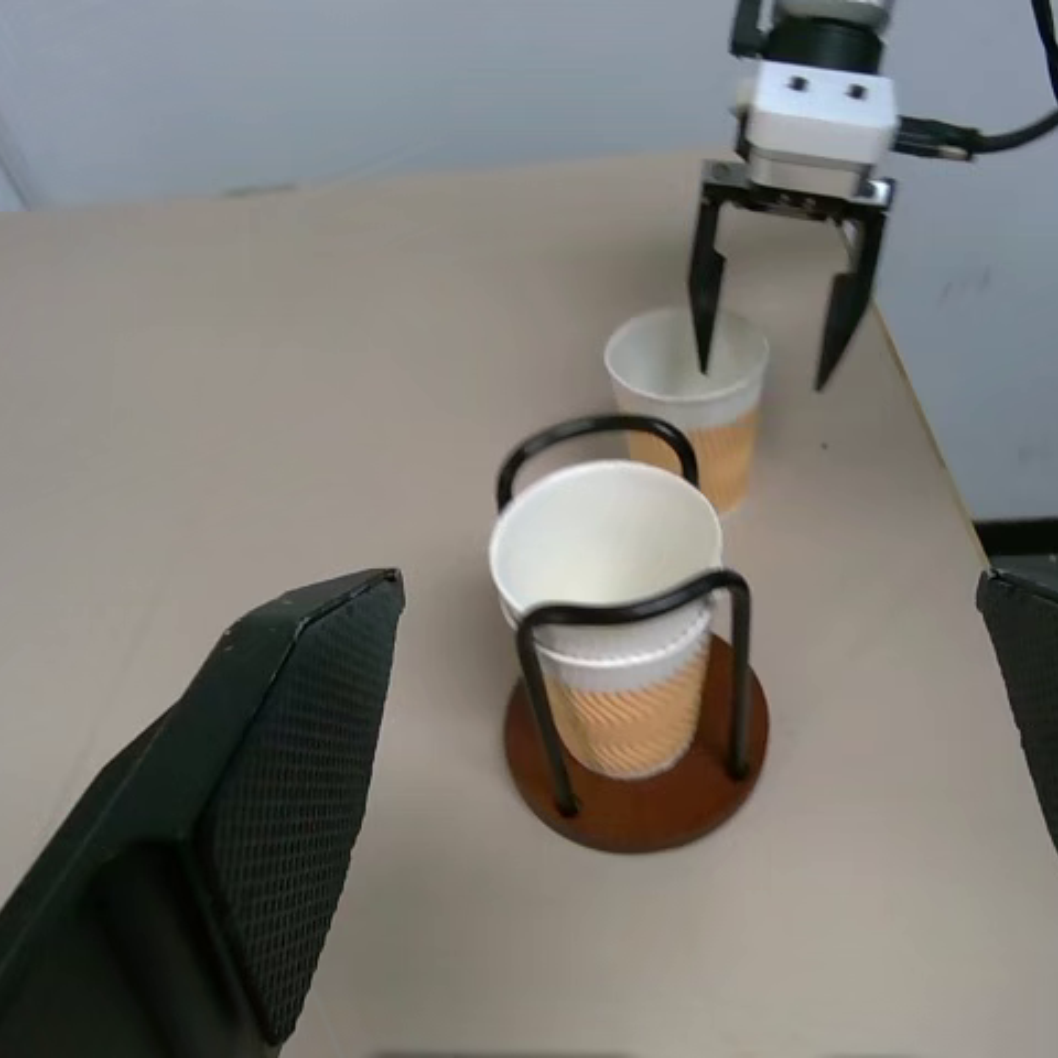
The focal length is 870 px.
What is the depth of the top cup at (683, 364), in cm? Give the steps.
Physical size ~ 7.7 cm
Edges: (637, 316), (755, 439)
Size in pixels = sqrt((755 - 637)**2 + (439 - 316)**2) = 170 px
Depth = focal length * physical size / size in pixels = 870 * 7.7 / 170 = 39.4 cm
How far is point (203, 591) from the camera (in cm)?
41.6
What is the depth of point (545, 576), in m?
0.298
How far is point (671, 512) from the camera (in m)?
0.293
